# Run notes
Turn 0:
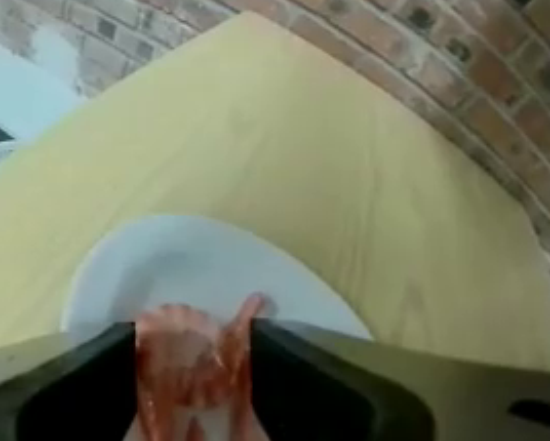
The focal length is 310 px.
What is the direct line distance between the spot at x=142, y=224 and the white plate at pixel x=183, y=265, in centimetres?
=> 2.7 centimetres
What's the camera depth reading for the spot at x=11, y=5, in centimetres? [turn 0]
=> 43.7 centimetres
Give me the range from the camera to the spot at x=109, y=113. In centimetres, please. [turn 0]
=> 16.7 centimetres
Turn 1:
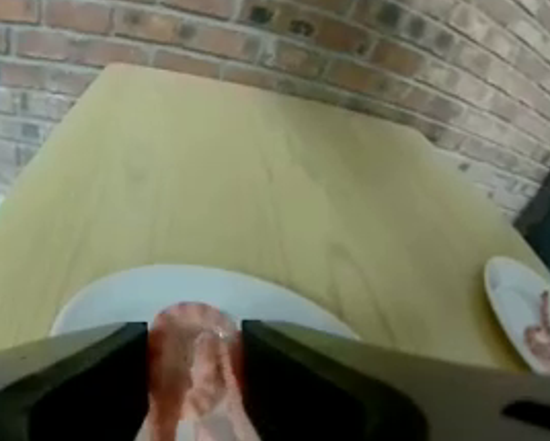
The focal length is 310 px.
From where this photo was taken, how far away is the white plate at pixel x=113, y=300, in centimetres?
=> 15.1 centimetres
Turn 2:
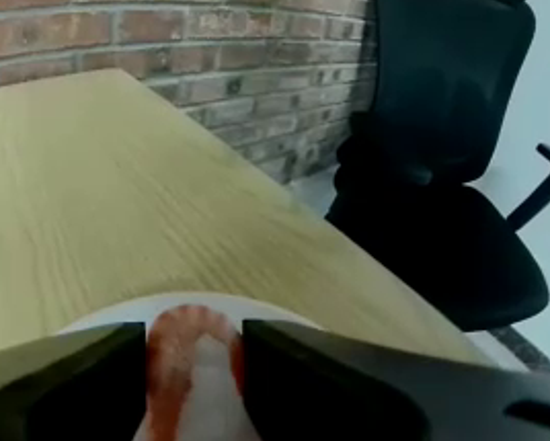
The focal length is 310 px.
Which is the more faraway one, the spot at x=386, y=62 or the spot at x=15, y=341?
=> The spot at x=386, y=62
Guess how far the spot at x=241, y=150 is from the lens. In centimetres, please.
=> 69.6 centimetres
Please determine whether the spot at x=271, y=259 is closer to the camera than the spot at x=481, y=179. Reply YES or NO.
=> YES
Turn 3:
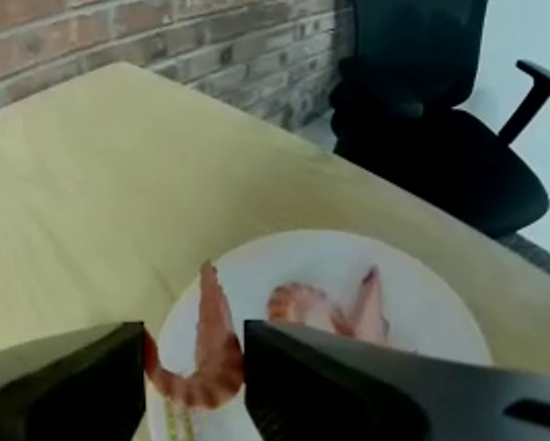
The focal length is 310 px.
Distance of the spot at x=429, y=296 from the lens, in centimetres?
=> 16.2 centimetres
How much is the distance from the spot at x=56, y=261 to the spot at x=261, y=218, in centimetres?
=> 13.4 centimetres
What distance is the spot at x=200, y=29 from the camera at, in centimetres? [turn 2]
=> 43.1 centimetres
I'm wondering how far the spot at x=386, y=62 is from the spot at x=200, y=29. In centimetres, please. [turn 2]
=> 50.0 centimetres
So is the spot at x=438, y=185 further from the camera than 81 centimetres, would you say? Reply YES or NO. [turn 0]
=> NO
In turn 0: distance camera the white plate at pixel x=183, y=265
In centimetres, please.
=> 13.9 centimetres
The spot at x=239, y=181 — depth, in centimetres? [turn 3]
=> 22.3 centimetres
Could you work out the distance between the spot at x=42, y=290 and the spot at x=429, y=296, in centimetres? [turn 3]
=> 21.3 centimetres
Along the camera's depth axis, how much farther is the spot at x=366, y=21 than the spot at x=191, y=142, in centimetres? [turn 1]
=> 16.1 centimetres
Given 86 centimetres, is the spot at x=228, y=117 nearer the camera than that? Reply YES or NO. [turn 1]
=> YES
